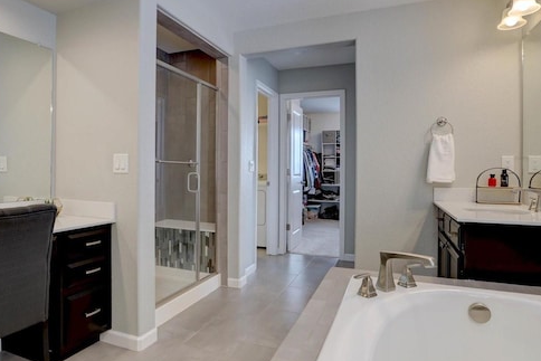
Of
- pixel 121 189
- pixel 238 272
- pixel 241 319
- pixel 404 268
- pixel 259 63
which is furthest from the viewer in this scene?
pixel 259 63

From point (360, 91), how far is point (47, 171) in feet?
8.22

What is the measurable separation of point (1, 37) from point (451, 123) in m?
3.20

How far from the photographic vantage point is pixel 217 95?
133 inches

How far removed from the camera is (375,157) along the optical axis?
3019 millimetres

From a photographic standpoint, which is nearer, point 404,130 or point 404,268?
point 404,268

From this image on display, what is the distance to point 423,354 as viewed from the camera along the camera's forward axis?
157cm

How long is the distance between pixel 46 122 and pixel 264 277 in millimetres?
2493

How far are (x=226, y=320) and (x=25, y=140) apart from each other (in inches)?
75.4

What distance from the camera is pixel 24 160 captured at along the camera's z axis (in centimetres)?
225

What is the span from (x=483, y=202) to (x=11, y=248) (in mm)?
2936

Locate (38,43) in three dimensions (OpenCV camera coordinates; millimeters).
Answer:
(-1604, -951, 2289)

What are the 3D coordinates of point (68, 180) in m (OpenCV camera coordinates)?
(-1.42, 0.00, 2.38)

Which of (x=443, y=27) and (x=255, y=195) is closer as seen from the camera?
(x=443, y=27)

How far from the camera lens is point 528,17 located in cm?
261

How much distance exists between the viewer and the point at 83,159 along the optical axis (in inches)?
91.8

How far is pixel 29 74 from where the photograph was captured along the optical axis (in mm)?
2281

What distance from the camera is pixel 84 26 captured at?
2.30m

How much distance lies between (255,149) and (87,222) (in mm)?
2217

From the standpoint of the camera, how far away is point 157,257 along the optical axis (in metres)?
2.81

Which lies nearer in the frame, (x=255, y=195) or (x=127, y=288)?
(x=127, y=288)

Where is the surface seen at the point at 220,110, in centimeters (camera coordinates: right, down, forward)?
(-48, -68, 338)

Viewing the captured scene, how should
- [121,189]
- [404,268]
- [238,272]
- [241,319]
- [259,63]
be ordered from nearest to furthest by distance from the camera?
[404,268] → [121,189] → [241,319] → [238,272] → [259,63]
